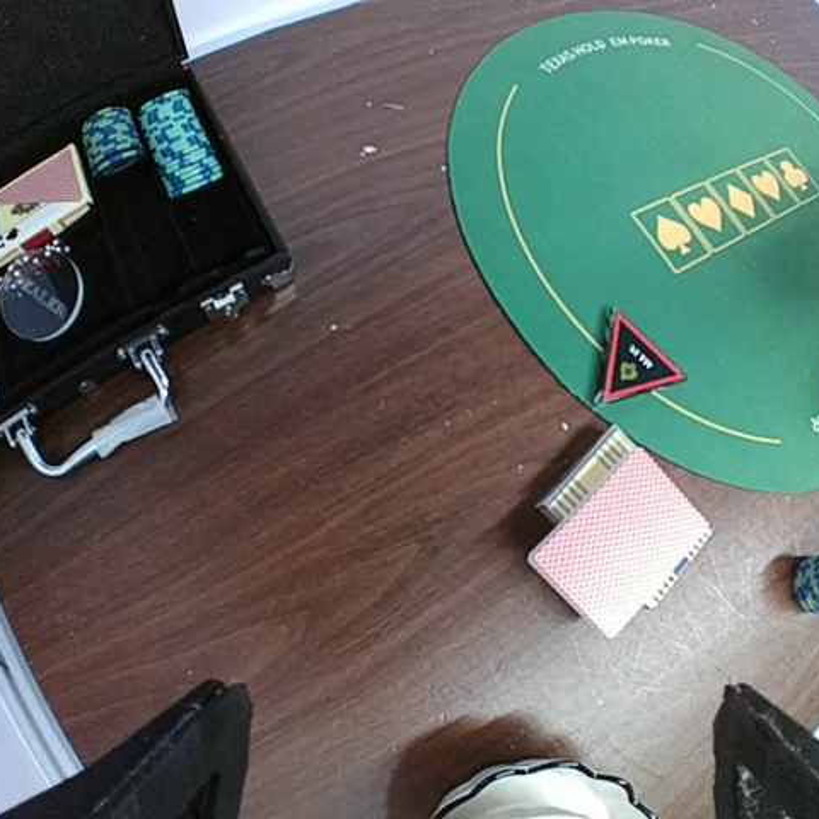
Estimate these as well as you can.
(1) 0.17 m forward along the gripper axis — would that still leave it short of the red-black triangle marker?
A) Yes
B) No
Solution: A
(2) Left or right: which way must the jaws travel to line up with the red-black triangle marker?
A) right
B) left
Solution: A
